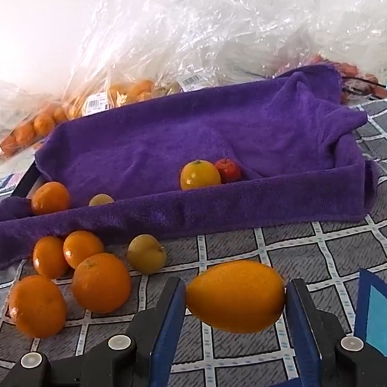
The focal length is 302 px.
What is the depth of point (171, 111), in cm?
35.8
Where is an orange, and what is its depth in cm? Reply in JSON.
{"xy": [51, 197], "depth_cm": 23.9}
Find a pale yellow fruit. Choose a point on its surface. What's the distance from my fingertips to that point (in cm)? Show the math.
Where the fingertips would meet: at (238, 292), depth ≈ 12.9 cm
Pale yellow fruit: at (146, 253), depth ≈ 19.3 cm
Ahead = object depth - fingertip depth = 19.3 - 12.9 = 6.4 cm
Right of the fingertips ≈ -6.1 cm
Down from the fingertips ≈ -0.7 cm
Distance = √(ahead² + right² + down²) = √(6.4² + (-6.1)² + (-0.7)²) = 8.9 cm
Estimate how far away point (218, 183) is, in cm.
22.9
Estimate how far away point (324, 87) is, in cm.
34.7
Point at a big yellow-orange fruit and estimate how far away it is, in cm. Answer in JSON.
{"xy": [236, 296], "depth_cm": 10.5}
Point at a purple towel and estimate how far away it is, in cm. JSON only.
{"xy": [221, 131], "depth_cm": 32.7}
